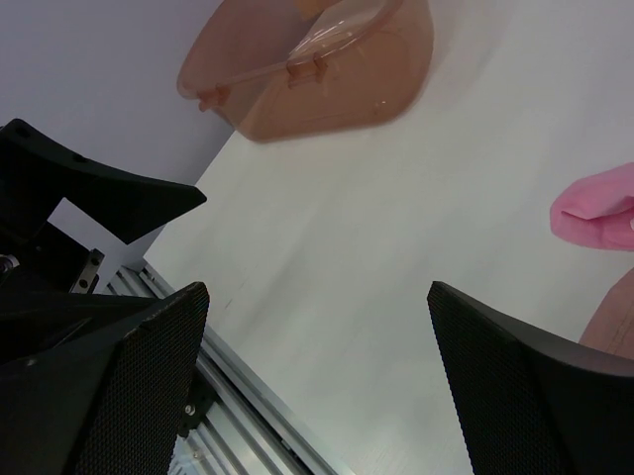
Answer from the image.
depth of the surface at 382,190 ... 51.9 cm
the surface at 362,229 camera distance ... 50.7 cm
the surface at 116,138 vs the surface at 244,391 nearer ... the surface at 244,391
